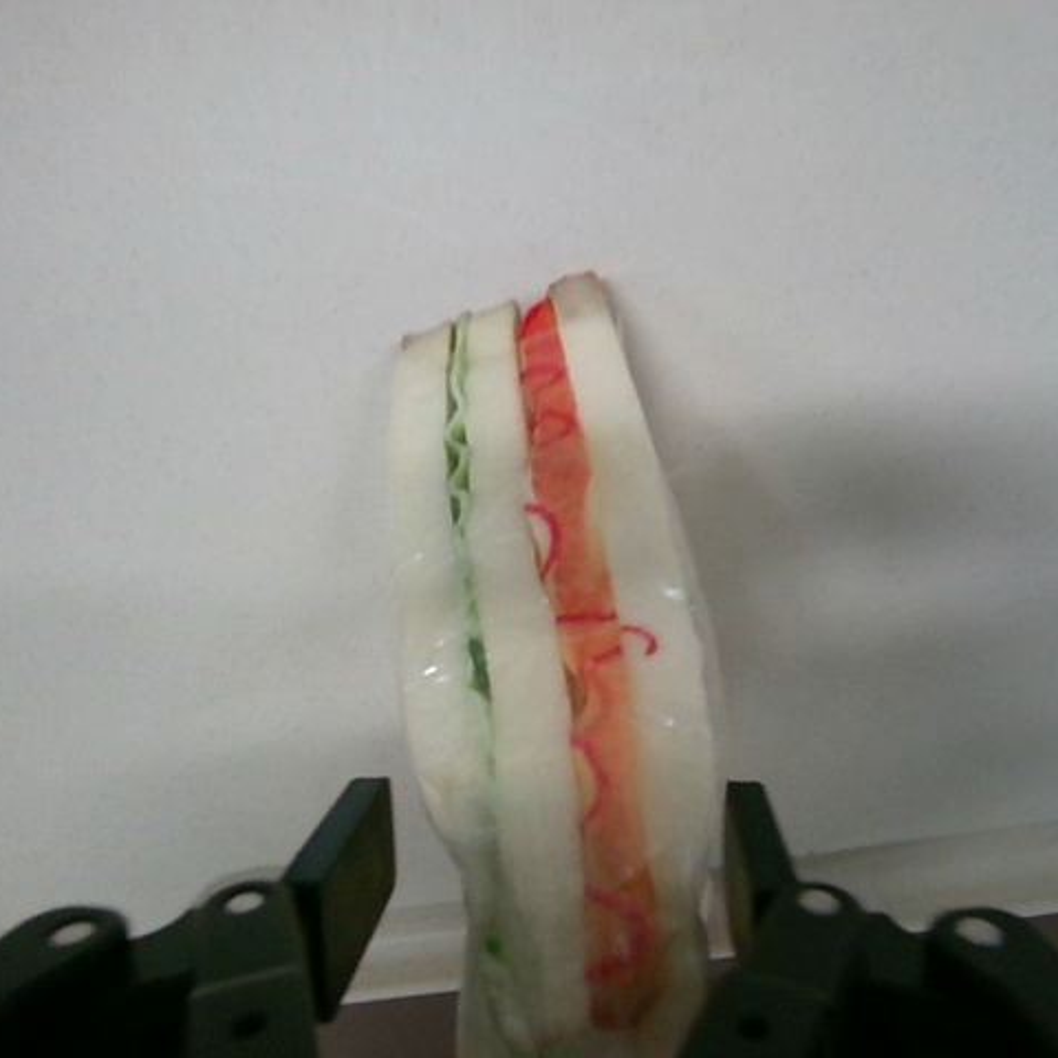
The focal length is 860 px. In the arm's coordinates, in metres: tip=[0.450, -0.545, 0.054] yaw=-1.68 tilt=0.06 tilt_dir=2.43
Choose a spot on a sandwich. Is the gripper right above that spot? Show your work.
Sandwich: at (543, 574)
Spot straight below the gripper: (562, 814)
Offset right in the picture: about -0.001 m
Offset up in the picture: about 0.051 m
Picture right, in the arm's axes = (cos(yaw), sin(yaw)) = (cos(-1.68), sin(-1.68)) = (-0.109, -0.994)
Picture up, in the arm's axes = (-sin(yaw), cos(yaw)) = (0.994, -0.109)
Move = offset right * picture right + offset up * picture up = -0.001 * (-0.109, -0.994) + 0.051 * (0.994, -0.109) = (0.051, -0.005) m
Target = tip + move = (0.450, -0.545) + (0.051, -0.005) = (0.501, -0.550) m
Length of the move = sqrt(0.051^2 + (-0.005)^2) = 0.051 m
Lined up (within 0.02 m)? 0.051 >= 0.02, so no
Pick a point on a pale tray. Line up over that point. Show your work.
Pale tray: at (973, 331)
Spot straight below the gripper: (562, 814)
Offset right in the picture: about 0.089 m
Offset up in the picture: about 0.090 m
Picture right, in the arm's axes = (cos(yaw), sin(yaw)) = (cos(-1.68), sin(-1.68)) = (-0.109, -0.994)
Picture up, in the arm's axes = (-sin(yaw), cos(yaw)) = (0.994, -0.109)
Move = offset right * picture right + offset up * picture up = 0.089 * (-0.109, -0.994) + 0.090 * (0.994, -0.109) = (0.080, -0.098) m
Target = tip + move = (0.450, -0.545) + (0.080, -0.098) = (0.530, -0.643) m
Length of the move = sqrt(0.080^2 + (-0.098)^2) = 0.127 m
Lined up already (within 0.02 m)? 0.127 >= 0.02, so no
